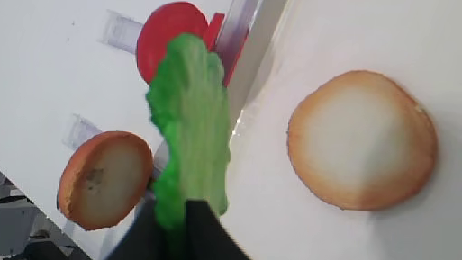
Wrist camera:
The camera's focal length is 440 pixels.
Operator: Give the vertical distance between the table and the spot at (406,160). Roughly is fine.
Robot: 20 mm
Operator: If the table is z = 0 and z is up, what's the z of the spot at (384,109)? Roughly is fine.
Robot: 20 mm
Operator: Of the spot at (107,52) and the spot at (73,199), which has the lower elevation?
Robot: The spot at (107,52)
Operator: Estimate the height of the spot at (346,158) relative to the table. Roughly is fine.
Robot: 20 mm
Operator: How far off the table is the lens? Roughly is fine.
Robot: 338 mm
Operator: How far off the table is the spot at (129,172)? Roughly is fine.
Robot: 39 mm
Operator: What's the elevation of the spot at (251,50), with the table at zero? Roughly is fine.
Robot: 16 mm
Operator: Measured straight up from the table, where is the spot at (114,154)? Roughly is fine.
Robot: 65 mm
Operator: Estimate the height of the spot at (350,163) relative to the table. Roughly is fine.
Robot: 20 mm
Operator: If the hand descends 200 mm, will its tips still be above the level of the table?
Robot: Yep
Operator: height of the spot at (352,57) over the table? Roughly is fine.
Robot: 0 mm
